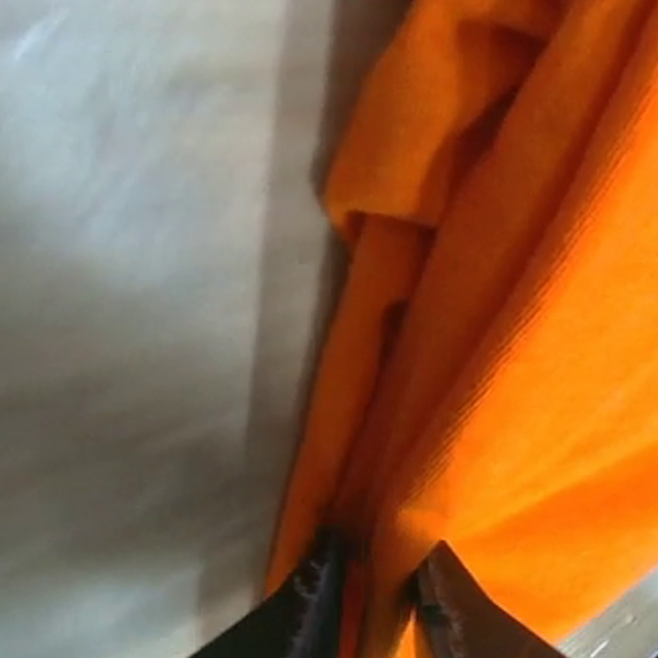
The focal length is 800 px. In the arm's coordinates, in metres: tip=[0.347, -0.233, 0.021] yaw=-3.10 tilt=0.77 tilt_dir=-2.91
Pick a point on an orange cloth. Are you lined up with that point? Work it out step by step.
Orange cloth: at (636, 187)
Spot straight below the gripper: (340, 512)
Error right in the image ≈ 0.043 m
Error up in the image ≈ 0.061 m
Image right, in the arm's axes = (cos(yaw), sin(yaw)) = (cos(-3.10), sin(-3.10)) = (-0.999, -0.042)
Image up, in the arm's axes = (-sin(yaw), cos(yaw)) = (0.042, -0.999)
Move = error right × image right + error up × image up = 0.043 × (-0.999, -0.042) + 0.061 × (0.042, -0.999) = (-0.040, -0.063) m
Target = tip + move = (0.347, -0.233) + (-0.040, -0.063) = (0.307, -0.296) m
Distance to move = √((-0.040)² + (-0.063)²) = 0.075 m
Lined up (within 0.02 m)? 0.075 ≥ 0.02, so no
